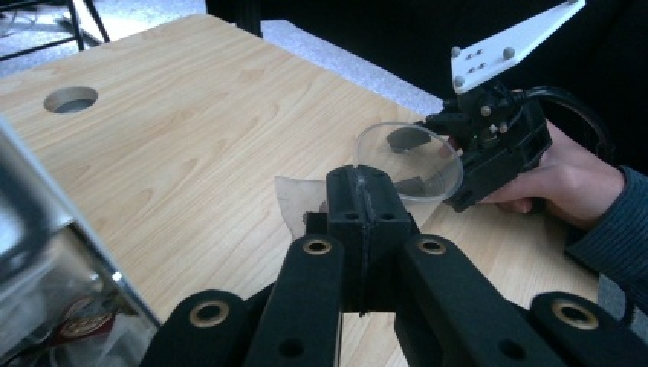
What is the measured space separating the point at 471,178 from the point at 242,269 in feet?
0.598

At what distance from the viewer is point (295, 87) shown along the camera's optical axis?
40.8 centimetres

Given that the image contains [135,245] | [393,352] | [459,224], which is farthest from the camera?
[459,224]

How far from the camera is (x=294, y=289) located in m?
0.061

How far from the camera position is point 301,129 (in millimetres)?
359

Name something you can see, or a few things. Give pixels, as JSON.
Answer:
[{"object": "clear plastic cup", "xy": [382, 153]}, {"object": "thin translucent packet", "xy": [294, 202]}]

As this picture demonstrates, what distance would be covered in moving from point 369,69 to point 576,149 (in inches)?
49.50

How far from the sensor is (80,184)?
0.929 ft

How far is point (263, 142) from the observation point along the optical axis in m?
0.340

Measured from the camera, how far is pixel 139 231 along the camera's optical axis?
0.260 m

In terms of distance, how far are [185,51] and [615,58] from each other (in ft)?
3.002

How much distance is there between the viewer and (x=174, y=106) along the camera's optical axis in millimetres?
363

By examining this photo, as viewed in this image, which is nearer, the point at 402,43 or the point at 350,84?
the point at 350,84

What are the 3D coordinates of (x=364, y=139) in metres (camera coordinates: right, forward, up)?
(0.027, 0.224, 0.030)

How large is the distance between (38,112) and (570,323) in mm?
444

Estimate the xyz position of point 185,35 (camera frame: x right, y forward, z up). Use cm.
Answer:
(-19.5, 46.4, 20.8)

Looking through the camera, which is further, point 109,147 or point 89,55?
point 89,55

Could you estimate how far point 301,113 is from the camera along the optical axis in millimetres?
377
